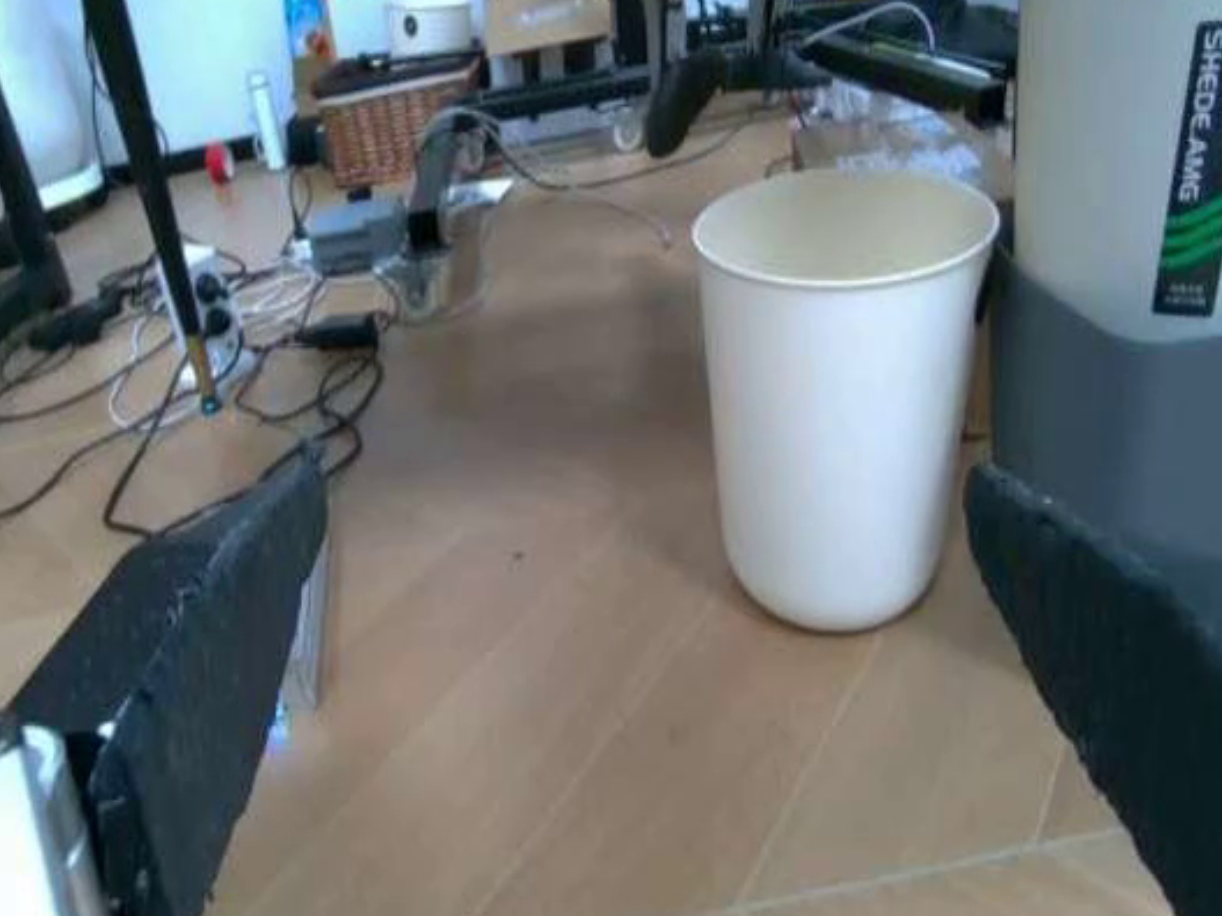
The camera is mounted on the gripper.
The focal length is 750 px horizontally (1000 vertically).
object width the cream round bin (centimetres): 18.7
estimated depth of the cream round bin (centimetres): 50.8
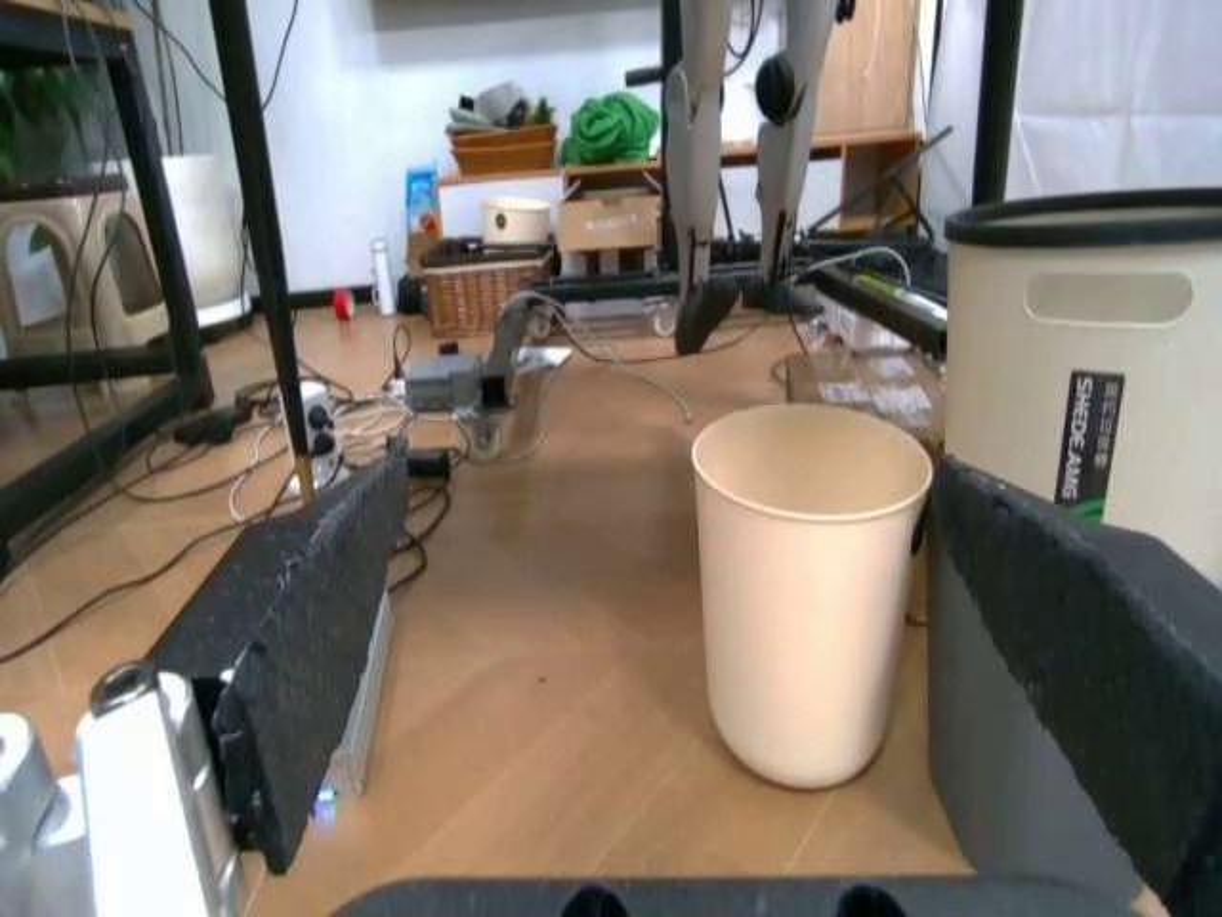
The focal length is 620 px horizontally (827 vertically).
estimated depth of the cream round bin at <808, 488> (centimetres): 70.2
